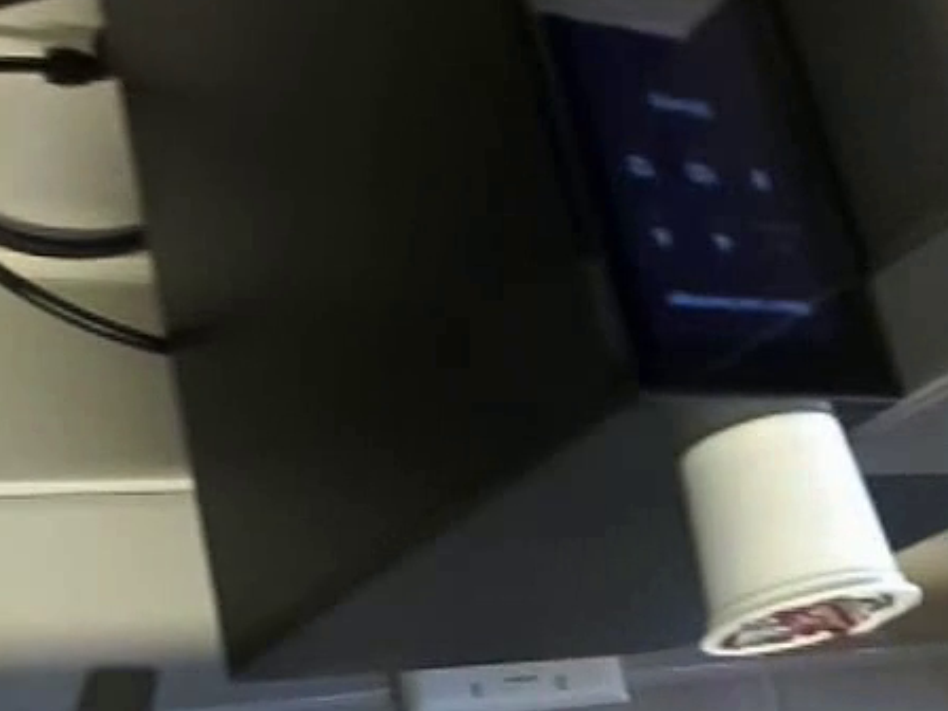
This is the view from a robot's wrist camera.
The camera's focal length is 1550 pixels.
Quick one: the white cup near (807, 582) narrower than 3 cm? Format: JSON
Answer: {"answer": false}
Which way should someone move the white cup so it appears centred left-to-right in the photo, with the camera unchanged? Format: JSON
Answer: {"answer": "left"}
